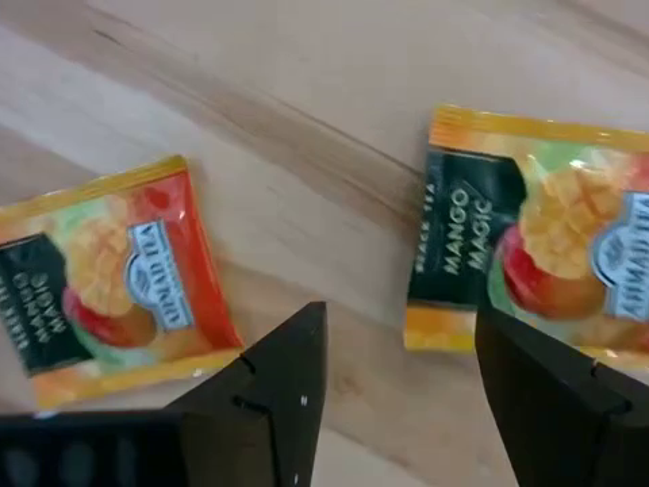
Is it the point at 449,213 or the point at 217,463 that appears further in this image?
the point at 449,213

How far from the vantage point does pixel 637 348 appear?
0.367 ft

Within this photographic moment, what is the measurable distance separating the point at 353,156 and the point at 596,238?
0.07 m

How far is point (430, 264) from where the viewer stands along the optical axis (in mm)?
118

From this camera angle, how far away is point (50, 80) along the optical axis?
13.3 centimetres

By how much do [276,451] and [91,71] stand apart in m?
0.12

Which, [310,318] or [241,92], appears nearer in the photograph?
[310,318]

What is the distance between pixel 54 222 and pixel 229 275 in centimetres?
5.5

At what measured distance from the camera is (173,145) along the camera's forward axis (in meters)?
0.13

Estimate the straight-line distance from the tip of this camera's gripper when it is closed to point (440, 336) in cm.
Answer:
1.8

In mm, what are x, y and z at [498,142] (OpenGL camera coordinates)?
(47, 27, -113)

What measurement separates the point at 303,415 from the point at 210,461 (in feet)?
0.13

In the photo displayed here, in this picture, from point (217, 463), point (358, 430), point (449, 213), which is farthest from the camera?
point (358, 430)

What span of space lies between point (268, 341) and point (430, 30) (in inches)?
3.45

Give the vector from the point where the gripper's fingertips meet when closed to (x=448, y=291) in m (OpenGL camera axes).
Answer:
(0.013, 0.007, -0.011)

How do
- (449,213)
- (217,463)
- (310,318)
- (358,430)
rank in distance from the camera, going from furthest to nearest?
(358,430)
(449,213)
(310,318)
(217,463)

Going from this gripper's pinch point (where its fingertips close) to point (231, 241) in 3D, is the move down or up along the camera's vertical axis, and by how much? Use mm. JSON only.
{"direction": "up", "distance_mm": 21}

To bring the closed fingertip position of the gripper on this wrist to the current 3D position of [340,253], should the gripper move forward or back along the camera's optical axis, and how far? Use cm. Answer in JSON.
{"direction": "forward", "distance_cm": 2.1}

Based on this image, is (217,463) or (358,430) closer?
(217,463)

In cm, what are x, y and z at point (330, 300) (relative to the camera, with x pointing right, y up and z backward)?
(0.2, -1.7, -13.2)

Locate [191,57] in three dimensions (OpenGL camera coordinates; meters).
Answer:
(-0.036, 0.051, -0.125)

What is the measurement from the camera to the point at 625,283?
0.361 ft

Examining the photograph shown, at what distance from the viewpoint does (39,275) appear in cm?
14.3

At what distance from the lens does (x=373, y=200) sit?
124 mm

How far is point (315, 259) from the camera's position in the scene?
13.0 cm

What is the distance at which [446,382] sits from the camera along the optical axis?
0.13 m

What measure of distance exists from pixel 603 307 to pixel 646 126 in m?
0.05
